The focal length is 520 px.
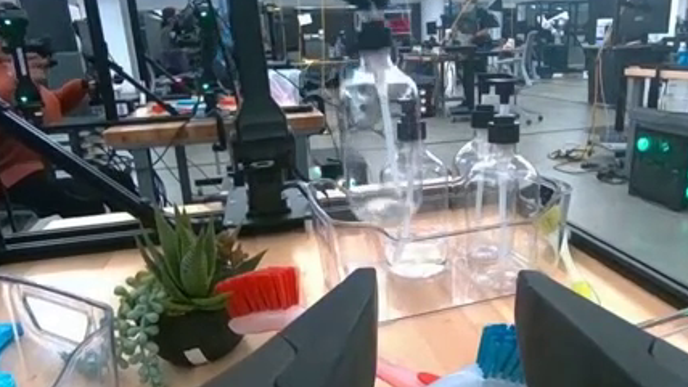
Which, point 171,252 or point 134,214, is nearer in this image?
point 171,252

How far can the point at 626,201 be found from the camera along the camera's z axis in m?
3.398

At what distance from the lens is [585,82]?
4877 millimetres

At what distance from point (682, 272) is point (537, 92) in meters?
3.217

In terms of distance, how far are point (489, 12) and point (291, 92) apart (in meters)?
3.277

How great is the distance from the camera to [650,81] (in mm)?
3409

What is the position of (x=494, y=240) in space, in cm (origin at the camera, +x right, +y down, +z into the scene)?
(15.4, 4.7, 52.0)

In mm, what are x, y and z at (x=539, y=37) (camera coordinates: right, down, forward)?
(1900, -1516, 4967)

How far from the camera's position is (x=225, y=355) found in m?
0.457

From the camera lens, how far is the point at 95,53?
7.968 ft

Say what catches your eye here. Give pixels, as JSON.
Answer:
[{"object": "clear bottle", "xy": [373, 124]}]

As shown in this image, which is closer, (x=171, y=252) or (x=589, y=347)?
(x=589, y=347)

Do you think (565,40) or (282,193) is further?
(565,40)

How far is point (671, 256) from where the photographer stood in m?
2.527

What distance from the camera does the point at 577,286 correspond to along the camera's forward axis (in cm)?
50.3

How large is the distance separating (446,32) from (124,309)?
514.4cm

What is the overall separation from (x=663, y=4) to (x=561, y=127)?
1.701 metres

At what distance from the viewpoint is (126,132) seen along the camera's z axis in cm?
225.2
